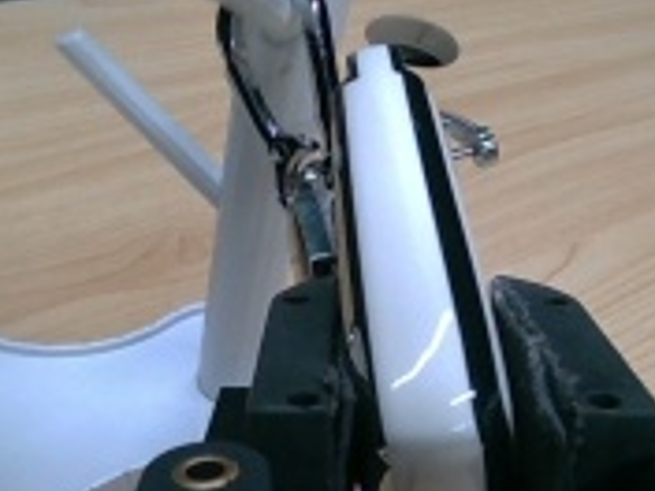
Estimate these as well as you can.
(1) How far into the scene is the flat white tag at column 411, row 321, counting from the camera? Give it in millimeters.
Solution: Maybe 90 millimeters.
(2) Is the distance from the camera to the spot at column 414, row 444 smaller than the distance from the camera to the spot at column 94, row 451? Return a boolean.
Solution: true
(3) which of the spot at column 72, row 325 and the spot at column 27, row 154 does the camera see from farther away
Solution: My answer is the spot at column 27, row 154.
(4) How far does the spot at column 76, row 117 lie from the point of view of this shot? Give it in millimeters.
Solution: Depth: 335 millimeters.
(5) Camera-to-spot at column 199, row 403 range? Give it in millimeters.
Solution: Roughly 233 millimeters.
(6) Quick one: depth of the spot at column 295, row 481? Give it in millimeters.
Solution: Its depth is about 77 millimeters.
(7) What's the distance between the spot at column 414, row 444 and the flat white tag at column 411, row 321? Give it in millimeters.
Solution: Somewhere around 15 millimeters.
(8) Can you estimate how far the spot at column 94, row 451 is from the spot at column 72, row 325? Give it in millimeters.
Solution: ~57 millimeters
